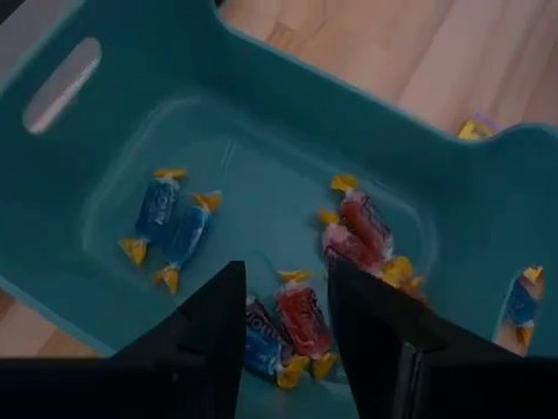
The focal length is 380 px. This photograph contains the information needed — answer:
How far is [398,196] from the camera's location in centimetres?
21.1

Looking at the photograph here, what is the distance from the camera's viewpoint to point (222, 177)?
0.669 feet

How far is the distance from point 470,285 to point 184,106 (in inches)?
6.74

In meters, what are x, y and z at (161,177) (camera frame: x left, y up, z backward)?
(0.062, 0.017, -0.194)

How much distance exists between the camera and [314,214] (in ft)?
0.67

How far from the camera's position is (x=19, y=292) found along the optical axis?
104mm

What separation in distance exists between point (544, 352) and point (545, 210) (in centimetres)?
5.5

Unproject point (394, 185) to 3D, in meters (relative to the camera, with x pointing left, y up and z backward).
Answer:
(-0.062, 0.013, -0.209)

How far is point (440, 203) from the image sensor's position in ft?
0.66

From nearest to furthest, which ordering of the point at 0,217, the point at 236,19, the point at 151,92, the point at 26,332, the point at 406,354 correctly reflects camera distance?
the point at 406,354, the point at 0,217, the point at 26,332, the point at 151,92, the point at 236,19

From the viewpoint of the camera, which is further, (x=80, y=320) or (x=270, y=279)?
(x=270, y=279)

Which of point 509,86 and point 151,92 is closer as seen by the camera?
point 151,92

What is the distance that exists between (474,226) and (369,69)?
12.0 centimetres

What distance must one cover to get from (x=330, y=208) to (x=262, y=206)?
3.7 centimetres

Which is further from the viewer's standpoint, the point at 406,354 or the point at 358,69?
the point at 358,69

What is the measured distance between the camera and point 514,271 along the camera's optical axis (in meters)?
0.15

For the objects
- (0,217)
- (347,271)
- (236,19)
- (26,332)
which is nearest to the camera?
(347,271)

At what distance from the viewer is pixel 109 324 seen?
0.408 ft

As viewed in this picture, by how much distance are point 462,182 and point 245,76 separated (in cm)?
11.8

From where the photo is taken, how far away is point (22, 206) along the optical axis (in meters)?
0.14

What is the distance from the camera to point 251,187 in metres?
0.20

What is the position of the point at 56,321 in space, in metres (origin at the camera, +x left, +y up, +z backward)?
(0.065, -0.033, -0.104)

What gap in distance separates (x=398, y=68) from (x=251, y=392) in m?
0.21
